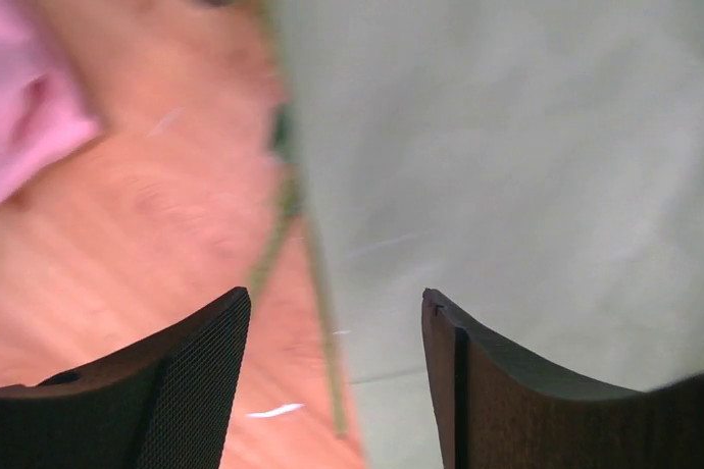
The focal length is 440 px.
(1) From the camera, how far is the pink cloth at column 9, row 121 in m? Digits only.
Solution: 0.232
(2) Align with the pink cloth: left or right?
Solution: left
